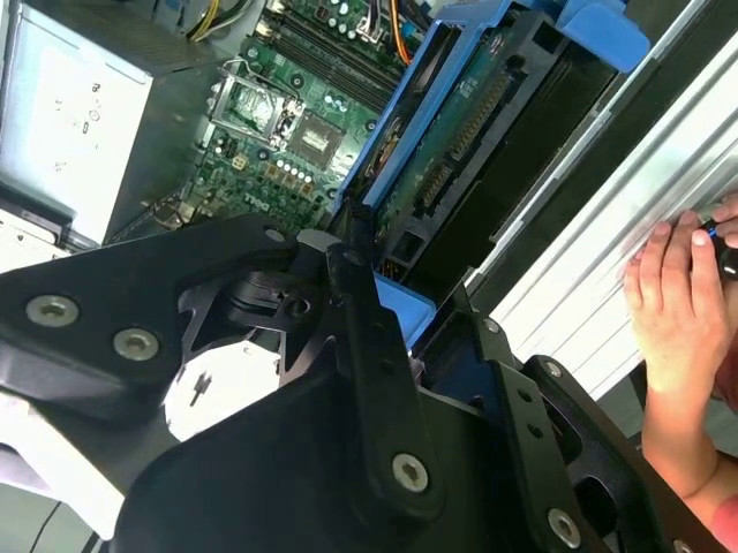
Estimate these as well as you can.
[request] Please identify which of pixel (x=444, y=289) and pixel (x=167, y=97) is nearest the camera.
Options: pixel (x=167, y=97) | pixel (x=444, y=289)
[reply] pixel (x=444, y=289)
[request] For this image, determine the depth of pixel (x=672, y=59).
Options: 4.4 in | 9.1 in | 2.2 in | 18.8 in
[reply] 9.1 in
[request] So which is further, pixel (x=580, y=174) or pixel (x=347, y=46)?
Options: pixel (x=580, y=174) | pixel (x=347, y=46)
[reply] pixel (x=347, y=46)
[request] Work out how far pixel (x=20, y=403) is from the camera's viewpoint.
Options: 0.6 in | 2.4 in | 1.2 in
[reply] 2.4 in
